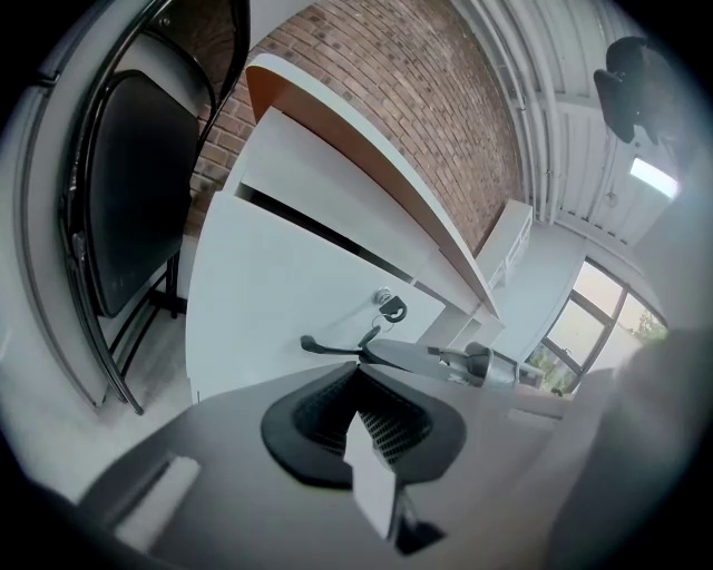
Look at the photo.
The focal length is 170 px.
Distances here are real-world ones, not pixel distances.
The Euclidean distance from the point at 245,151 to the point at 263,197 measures 4.9 centimetres.
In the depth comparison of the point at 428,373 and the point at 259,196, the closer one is the point at 428,373.
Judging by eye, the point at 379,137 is 10.8 centimetres from the camera.
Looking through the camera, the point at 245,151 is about 11.6 centimetres away.
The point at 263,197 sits 15.0 centimetres from the camera.
